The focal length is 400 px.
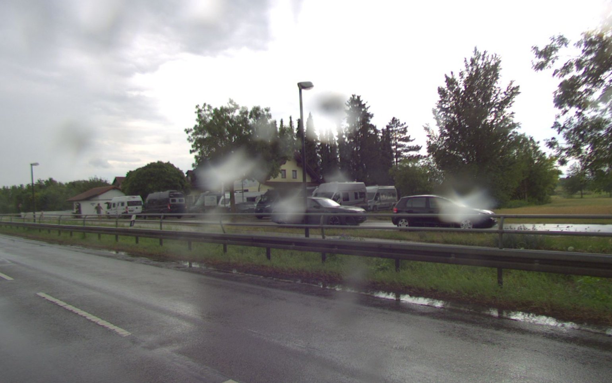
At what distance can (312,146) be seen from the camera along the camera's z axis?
64660mm

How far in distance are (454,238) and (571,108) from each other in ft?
46.5

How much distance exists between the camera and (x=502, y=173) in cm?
3502

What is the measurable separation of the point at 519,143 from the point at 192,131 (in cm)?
2747

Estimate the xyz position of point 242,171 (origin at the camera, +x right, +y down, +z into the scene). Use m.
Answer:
(-5.11, -1.56, 32.36)

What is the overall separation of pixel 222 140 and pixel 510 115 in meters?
24.3

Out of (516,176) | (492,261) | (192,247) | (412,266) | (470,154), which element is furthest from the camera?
(516,176)

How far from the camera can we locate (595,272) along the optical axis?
17.7 ft

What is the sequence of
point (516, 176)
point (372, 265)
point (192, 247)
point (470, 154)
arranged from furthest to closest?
point (516, 176), point (470, 154), point (192, 247), point (372, 265)

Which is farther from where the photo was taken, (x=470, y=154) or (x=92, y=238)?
(x=470, y=154)

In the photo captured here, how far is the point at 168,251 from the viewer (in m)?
13.3

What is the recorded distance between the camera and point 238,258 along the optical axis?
11.4m

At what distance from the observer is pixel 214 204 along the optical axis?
40.0 m

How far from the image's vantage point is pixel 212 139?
33254mm

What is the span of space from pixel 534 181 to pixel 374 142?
27.2 m

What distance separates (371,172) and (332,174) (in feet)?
19.9

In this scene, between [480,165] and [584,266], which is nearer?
[584,266]

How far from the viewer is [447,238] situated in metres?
13.0

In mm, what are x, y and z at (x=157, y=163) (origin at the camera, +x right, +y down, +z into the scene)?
(-19302, -3514, 52308)

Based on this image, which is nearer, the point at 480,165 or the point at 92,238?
the point at 92,238

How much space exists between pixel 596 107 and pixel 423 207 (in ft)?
32.4

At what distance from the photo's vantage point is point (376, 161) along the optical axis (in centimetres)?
6021

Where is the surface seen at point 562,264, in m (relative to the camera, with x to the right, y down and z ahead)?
(3.77, 1.04, 5.67)
